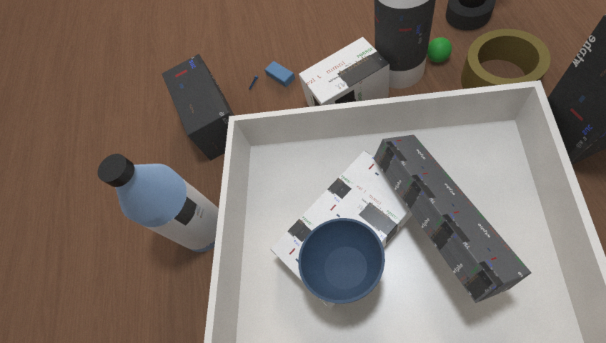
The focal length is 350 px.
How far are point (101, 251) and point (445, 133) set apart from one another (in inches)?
21.03

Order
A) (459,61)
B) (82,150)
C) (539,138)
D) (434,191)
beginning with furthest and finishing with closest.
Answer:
1. (82,150)
2. (459,61)
3. (539,138)
4. (434,191)

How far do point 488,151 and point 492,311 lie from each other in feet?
0.670

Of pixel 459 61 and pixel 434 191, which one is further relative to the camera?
pixel 459 61

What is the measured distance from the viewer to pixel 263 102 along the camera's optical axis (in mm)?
595

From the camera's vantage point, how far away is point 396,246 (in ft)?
1.474

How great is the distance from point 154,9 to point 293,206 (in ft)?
1.861

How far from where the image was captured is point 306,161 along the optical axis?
52.8 cm

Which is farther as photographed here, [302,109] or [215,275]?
[302,109]

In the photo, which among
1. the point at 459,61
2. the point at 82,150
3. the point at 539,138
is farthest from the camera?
the point at 82,150

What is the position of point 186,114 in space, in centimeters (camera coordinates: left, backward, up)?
(16.7, -51.1, 8.2)

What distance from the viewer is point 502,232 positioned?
432 millimetres

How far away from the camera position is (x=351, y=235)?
41.4 centimetres

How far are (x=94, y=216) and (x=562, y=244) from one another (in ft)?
2.106

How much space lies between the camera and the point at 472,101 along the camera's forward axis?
45.4 centimetres

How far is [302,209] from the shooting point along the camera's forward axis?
1.625 ft

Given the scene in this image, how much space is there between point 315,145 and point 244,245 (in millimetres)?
179

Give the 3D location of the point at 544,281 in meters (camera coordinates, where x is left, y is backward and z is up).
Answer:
(-0.274, -0.401, -0.124)

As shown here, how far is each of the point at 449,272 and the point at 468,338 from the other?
0.235 feet

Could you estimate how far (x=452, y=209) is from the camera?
14.61 inches

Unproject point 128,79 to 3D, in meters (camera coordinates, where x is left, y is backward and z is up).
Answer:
(0.335, -0.684, 0.177)

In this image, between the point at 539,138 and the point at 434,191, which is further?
the point at 539,138

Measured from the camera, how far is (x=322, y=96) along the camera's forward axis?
0.483 metres
